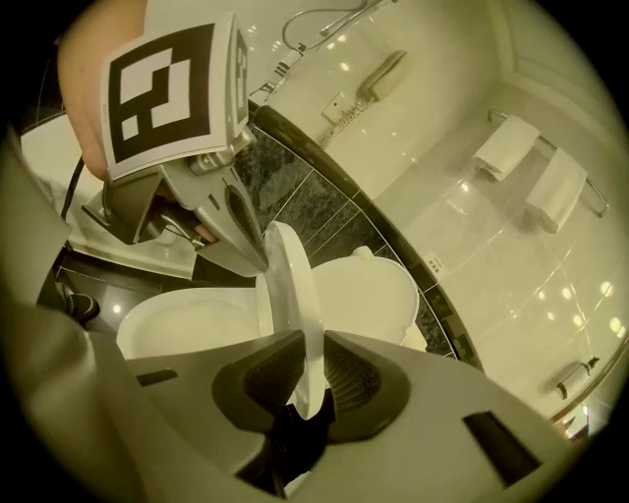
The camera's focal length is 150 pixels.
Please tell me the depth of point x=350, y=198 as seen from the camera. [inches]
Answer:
Its depth is about 24.7 in.
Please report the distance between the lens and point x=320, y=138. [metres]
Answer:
That's 0.387 m.
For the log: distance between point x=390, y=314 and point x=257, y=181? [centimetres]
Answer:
The distance is about 56.2 cm.
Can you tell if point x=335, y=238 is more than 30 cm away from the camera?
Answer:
yes
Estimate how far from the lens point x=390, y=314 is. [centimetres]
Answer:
The depth is 34.1 cm.
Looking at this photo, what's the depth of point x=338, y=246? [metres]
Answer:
Around 0.766 m.
